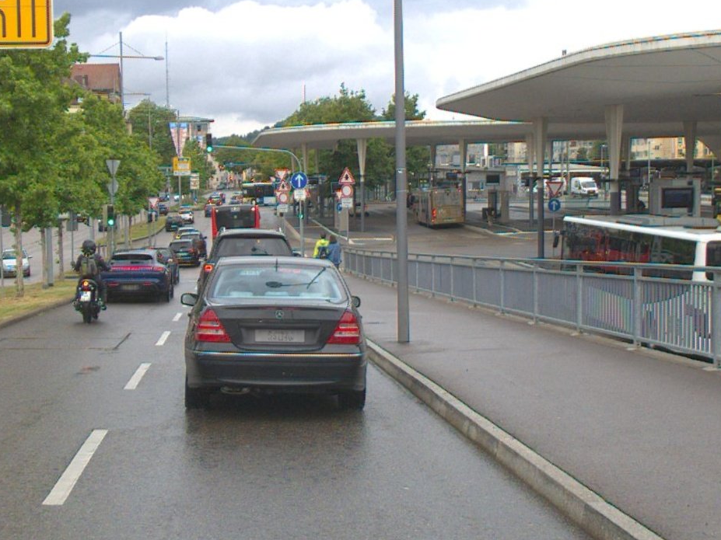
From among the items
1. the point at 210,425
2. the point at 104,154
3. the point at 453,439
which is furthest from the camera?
the point at 104,154

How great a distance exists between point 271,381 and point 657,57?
2564cm

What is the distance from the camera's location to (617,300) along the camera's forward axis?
16443mm

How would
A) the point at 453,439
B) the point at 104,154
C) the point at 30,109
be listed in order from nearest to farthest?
the point at 453,439 < the point at 30,109 < the point at 104,154

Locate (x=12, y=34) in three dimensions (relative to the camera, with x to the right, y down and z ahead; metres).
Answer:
(-6.23, -4.02, 22.06)

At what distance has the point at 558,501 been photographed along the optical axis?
7679mm

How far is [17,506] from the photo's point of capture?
7.21 meters

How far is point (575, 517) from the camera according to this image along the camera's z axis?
7221 millimetres

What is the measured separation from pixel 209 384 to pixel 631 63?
26769 millimetres

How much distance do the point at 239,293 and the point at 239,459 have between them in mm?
2477

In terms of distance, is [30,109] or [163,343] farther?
[30,109]

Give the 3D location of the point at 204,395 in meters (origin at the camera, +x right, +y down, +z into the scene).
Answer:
(-1.41, 1.08, 11.31)

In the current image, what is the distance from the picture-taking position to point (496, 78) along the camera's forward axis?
48834 mm

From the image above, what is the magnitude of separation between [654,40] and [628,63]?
6.44 feet

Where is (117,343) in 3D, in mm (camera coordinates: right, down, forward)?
(-3813, 1096, 19472)

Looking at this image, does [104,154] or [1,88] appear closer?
[1,88]

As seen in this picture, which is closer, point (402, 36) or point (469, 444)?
point (469, 444)

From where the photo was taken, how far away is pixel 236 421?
10932 mm

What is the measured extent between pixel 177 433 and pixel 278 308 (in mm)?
1378

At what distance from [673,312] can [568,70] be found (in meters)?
25.1

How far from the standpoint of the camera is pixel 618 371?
42.3 ft

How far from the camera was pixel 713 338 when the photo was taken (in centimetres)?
1340

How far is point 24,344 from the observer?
753 inches
